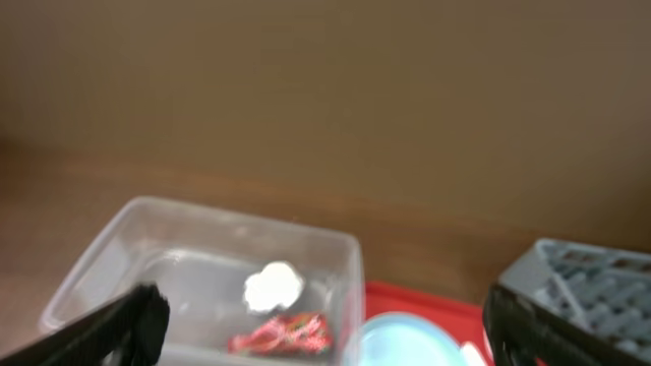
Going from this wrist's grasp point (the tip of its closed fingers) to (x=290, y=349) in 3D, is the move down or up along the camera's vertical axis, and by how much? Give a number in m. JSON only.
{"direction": "down", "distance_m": 0.179}

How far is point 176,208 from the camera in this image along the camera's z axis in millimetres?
446

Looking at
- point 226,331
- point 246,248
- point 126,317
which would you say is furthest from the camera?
point 246,248

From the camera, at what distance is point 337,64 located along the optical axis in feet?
1.656

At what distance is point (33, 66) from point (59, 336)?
668mm

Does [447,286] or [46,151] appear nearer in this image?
[447,286]

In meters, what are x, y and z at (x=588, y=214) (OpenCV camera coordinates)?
(0.541, 0.062, 0.677)

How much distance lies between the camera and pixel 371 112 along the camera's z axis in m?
0.554

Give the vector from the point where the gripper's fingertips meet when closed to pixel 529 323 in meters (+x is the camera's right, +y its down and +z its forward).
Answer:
(0.046, -0.002, -0.022)

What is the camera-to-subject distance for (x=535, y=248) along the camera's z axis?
1.742 feet

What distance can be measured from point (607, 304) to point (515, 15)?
46.9cm

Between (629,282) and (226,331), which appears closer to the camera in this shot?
(226,331)

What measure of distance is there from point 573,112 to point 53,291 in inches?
32.13

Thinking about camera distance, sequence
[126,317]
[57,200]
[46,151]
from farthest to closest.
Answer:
[46,151] → [57,200] → [126,317]

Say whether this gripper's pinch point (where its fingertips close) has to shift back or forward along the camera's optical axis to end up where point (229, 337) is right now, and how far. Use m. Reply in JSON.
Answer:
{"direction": "forward", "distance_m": 0.329}

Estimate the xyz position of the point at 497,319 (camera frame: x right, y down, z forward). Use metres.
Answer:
(0.045, 0.036, 0.087)

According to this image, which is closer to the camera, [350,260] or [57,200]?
[350,260]

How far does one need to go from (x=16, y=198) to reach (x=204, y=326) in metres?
0.395

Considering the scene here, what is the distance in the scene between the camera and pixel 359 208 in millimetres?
669

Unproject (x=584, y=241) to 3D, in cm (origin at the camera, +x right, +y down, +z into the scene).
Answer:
(57.6, 12.8, 73.1)

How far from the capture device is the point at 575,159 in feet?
1.945

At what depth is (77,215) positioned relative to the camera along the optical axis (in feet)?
1.740

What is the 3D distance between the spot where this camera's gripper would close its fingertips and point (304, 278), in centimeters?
43.1

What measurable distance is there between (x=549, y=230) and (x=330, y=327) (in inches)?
21.78

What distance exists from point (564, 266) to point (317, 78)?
525 millimetres

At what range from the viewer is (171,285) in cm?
46.2

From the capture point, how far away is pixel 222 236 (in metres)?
0.477
